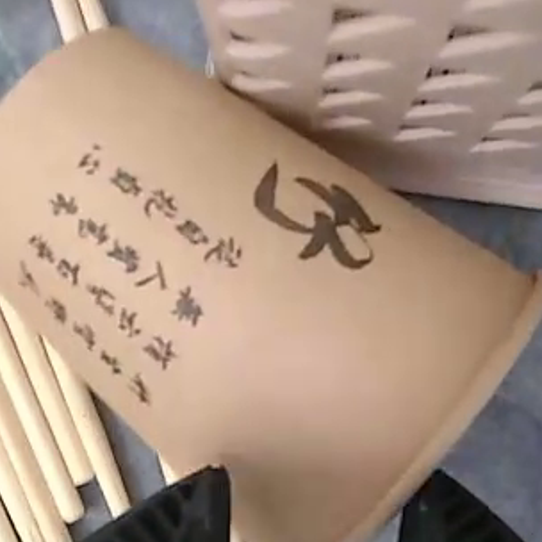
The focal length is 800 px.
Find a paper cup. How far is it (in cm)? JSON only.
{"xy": [241, 330], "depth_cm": 12.3}
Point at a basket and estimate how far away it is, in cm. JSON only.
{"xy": [507, 61], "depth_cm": 11.6}
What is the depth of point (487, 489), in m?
0.189
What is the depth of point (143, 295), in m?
0.130
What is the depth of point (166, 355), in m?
0.130
